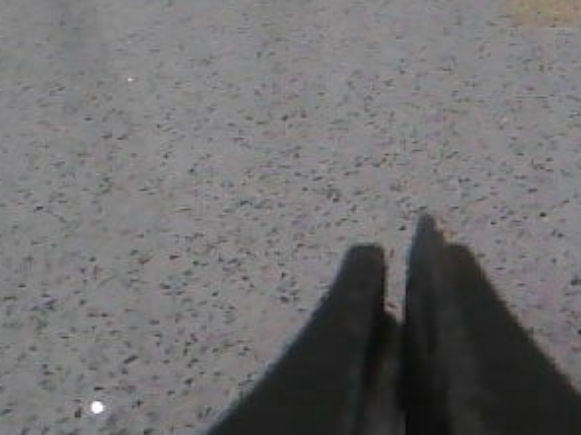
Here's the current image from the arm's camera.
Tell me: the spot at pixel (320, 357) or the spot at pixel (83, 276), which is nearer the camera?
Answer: the spot at pixel (320, 357)
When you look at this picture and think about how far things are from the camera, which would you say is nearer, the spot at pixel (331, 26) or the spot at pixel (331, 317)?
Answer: the spot at pixel (331, 317)
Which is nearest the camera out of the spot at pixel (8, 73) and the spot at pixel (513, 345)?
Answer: the spot at pixel (513, 345)
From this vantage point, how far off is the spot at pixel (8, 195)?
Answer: 0.338 m
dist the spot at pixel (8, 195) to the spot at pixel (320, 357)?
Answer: 0.264 m
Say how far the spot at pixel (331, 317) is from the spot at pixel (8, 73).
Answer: 0.369 m
